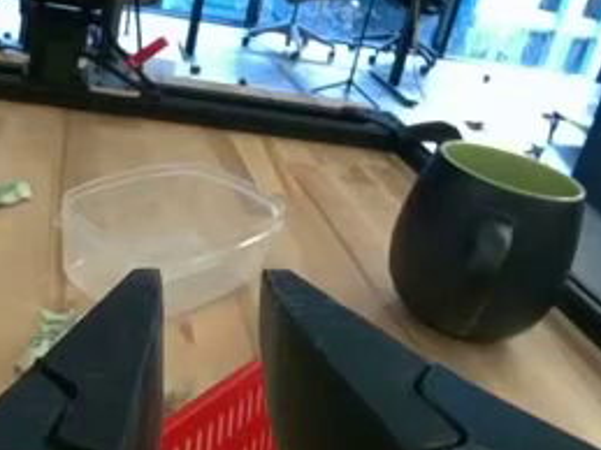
What's the z-distance of the spot at (256, 427) from the camera? No need to be exact. Say it as you would aloud.
twelve inches
Depth reading at the spot at (242, 163)? No need to be exact. Say it as you would aloud.
twenty-seven inches
Which one is closer to the lens, the spot at (358, 305) or the spot at (530, 22), in this image?
the spot at (358, 305)
